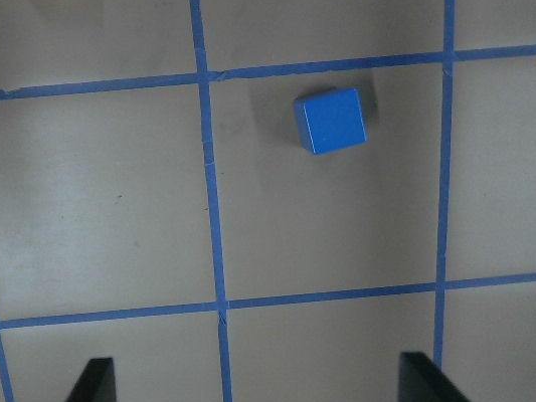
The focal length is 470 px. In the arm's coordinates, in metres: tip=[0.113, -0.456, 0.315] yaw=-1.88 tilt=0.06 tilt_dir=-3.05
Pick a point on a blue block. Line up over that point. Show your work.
Blue block: pixel (328, 117)
Going straight down, the gripper lands at: (224, 201)
Error right in the picture: about 0.090 m
Error up in the picture: about 0.083 m
Picture right, in the arm's axes = (cos(yaw), sin(yaw)) = (cos(-1.88), sin(-1.88)) = (-0.304, -0.953)
Picture up, in the arm's axes = (-sin(yaw), cos(yaw)) = (0.953, -0.304)
Move = error right * picture right + error up * picture up = 0.090 * (-0.304, -0.953) + 0.083 * (0.953, -0.304) = (0.052, -0.111) m
New position = tip + move = (0.113, -0.456) + (0.052, -0.111) = (0.165, -0.567) m
Distance to move = sqrt(0.052^2 + (-0.111)^2) = 0.123 m
Lined up to begin with (within 0.02 m)? 0.123 >= 0.02, so no
